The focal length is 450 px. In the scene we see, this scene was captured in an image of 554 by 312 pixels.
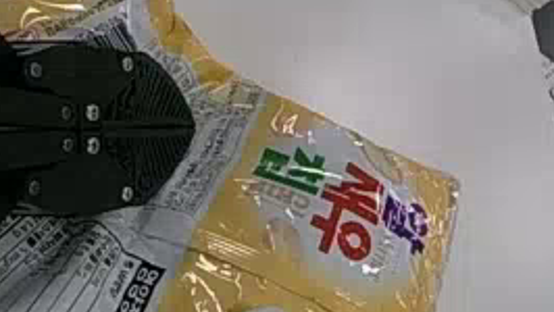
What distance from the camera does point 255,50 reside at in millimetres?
272

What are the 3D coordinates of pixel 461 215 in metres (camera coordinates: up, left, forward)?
(-0.045, -0.139, 0.331)

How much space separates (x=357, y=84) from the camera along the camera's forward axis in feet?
1.03

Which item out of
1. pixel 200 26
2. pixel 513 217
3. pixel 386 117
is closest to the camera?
pixel 200 26

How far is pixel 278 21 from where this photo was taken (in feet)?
0.95

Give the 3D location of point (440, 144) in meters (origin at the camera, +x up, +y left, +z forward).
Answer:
(0.009, -0.128, 0.344)

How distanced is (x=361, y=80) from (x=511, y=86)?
0.714 ft

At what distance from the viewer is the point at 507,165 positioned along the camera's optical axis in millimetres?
389

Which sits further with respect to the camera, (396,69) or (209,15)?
(396,69)

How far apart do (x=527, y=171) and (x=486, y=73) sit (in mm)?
102

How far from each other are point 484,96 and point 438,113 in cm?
8.0

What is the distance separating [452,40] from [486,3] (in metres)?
0.11

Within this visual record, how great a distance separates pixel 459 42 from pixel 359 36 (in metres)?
0.14

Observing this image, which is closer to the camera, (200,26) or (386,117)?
(200,26)

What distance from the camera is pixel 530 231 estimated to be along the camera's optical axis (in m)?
0.38

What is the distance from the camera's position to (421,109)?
1.131 feet

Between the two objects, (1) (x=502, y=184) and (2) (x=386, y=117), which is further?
(1) (x=502, y=184)

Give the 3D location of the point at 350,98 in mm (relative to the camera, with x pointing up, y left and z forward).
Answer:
(39, -51, 305)

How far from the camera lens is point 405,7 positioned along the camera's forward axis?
0.38m

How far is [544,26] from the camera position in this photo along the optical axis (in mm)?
2545

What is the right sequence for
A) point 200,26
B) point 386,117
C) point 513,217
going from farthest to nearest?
point 513,217, point 386,117, point 200,26

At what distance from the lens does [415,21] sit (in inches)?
14.90

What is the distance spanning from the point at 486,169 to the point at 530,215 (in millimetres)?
64
